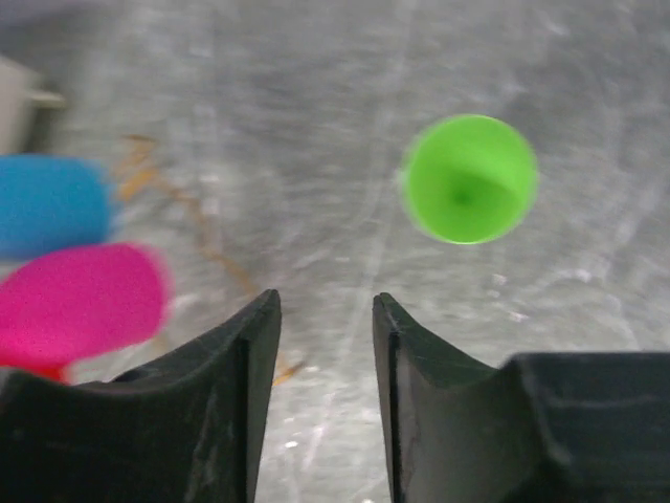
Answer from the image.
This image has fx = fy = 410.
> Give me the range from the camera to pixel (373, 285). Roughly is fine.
Around 45 cm
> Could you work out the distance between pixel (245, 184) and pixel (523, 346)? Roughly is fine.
Around 35 cm
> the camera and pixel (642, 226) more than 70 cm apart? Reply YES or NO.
NO
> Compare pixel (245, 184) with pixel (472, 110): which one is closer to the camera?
Pixel (472, 110)
